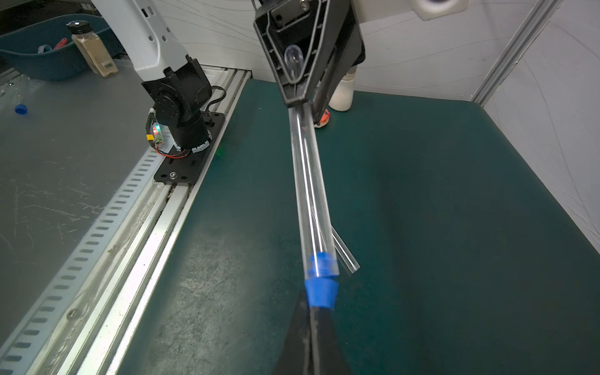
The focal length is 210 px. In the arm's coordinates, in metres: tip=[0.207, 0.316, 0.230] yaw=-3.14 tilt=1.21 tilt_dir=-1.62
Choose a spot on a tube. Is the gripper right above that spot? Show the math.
Tube: pixel (319, 261)
Where the gripper would land: (283, 356)
Gap right in the image: about 0.005 m
Gap up in the image: about 0.016 m
Image right, in the arm's axes = (cos(yaw), sin(yaw)) = (cos(-3.14), sin(-3.14)) = (-1.000, -0.002)
Image up, in the arm's axes = (-sin(yaw), cos(yaw)) = (0.002, -1.000)
Move = gap right * image right + gap up * image up = 0.005 * (-1.000, -0.002) + 0.016 * (0.002, -1.000) = (-0.005, -0.016) m
Target = tip + move = (0.207, 0.316) + (-0.005, -0.016) = (0.202, 0.300) m
Length of the move = sqrt((-0.005)^2 + (-0.016)^2) = 0.017 m
Lined up (within 0.02 m)? 0.017 < 0.02, so yes
